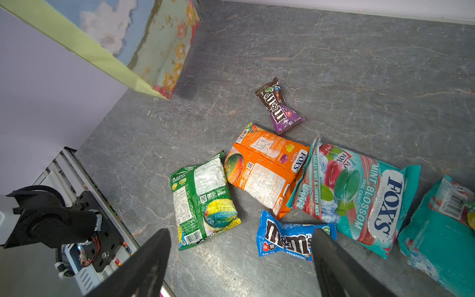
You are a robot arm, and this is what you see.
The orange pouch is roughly 5.5 inches across.
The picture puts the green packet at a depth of 11.9 inches.
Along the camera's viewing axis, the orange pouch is 11.9 inches out.
